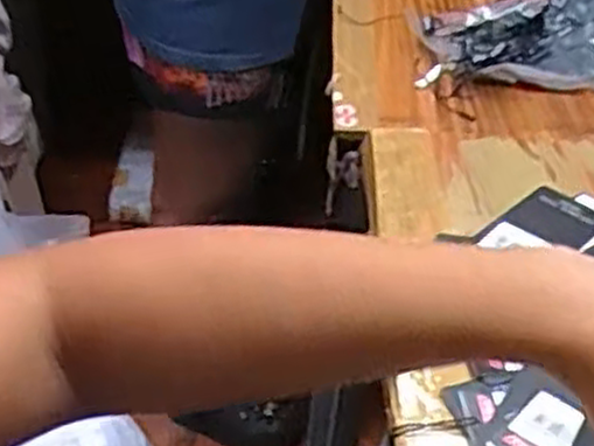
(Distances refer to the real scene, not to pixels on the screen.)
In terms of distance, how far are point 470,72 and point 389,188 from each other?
18.7 centimetres

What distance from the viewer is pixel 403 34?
758 millimetres

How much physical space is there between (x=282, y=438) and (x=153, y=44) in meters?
0.713

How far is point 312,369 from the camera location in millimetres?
311

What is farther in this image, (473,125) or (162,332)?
(473,125)

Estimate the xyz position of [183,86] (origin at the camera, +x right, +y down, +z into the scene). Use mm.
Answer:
(-140, -168, 1088)

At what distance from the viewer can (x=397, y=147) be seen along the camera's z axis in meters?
0.599

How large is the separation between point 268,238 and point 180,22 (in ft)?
2.605

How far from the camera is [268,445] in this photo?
4.817 ft

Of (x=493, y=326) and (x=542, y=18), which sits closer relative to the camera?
(x=493, y=326)

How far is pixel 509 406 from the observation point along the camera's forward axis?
1.381 ft

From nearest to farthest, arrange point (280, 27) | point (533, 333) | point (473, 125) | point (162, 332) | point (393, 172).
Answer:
1. point (533, 333)
2. point (162, 332)
3. point (393, 172)
4. point (473, 125)
5. point (280, 27)

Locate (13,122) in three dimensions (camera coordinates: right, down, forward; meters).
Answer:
(-0.415, -0.148, 1.284)

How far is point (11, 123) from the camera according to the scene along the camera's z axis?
1.281 metres

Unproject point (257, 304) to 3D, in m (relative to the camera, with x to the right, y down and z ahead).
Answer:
(-0.014, 0.029, 0.312)

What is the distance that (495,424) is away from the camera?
41.2 cm

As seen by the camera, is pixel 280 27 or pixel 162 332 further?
pixel 280 27

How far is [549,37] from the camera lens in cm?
71.1

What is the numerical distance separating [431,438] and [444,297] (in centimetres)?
14.0

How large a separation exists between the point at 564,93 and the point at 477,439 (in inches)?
14.63

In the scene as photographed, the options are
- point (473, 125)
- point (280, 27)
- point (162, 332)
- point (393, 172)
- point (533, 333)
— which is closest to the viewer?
point (533, 333)

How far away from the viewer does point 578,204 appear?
0.569m

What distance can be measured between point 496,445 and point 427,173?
22.3 centimetres
